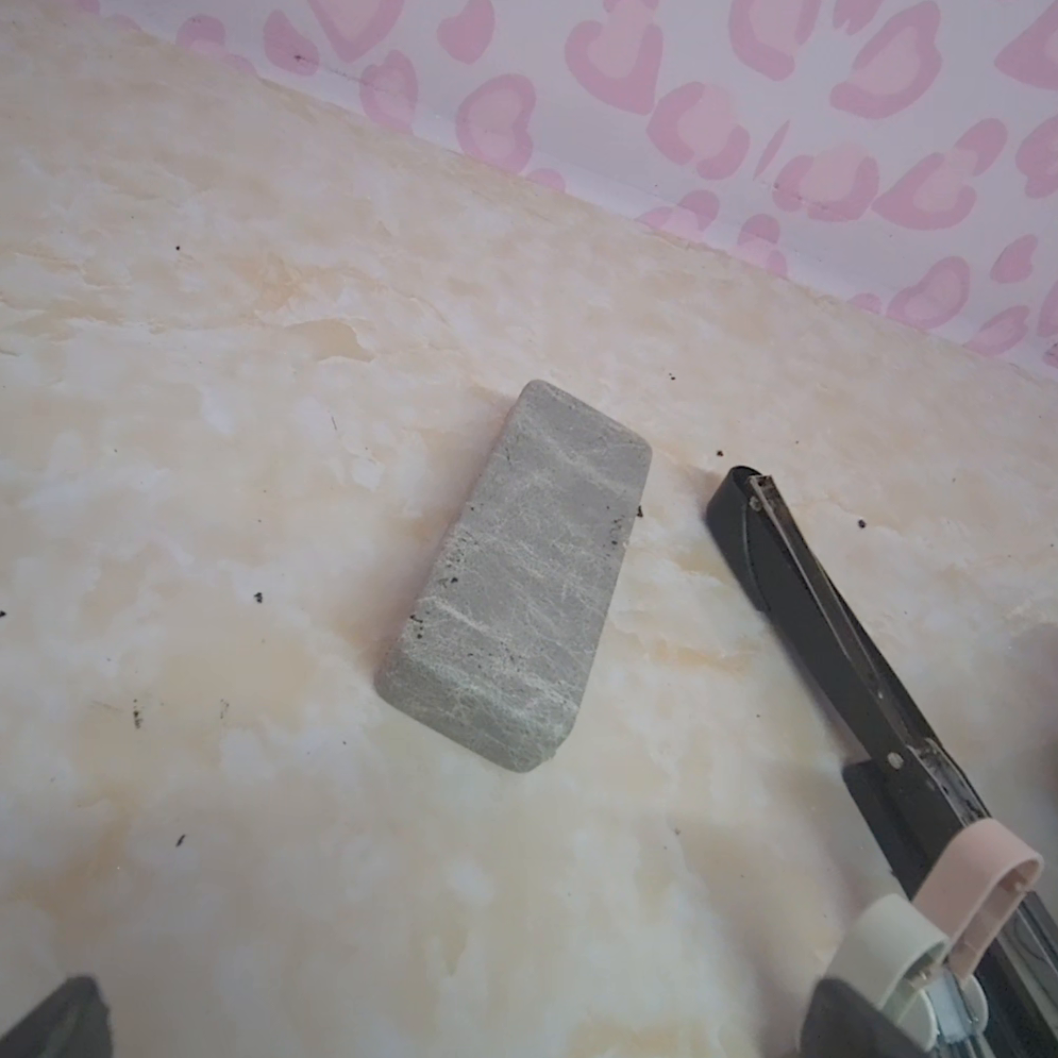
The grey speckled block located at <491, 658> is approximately 6 cm in width.
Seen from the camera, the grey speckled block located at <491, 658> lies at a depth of 24 cm.
